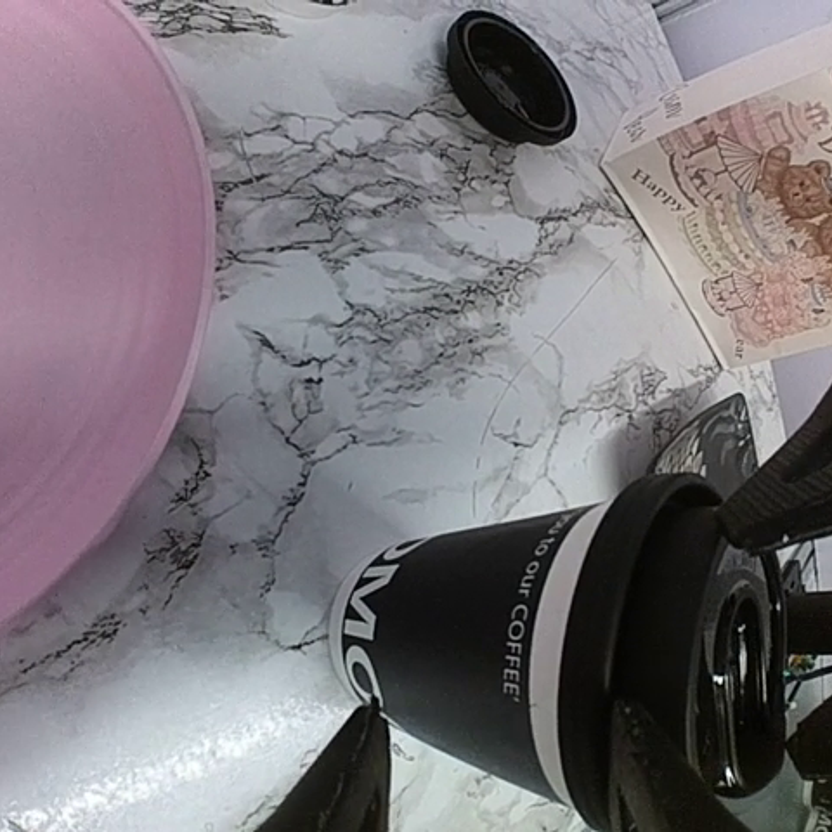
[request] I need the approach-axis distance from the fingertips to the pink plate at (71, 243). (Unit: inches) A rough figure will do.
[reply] 3 inches.
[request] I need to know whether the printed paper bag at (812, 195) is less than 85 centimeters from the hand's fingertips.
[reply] Yes.
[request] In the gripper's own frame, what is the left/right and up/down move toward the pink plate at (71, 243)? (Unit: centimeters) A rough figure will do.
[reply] Left: 12 centimeters; up: 8 centimeters.
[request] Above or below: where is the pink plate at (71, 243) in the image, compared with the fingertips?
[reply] Above.
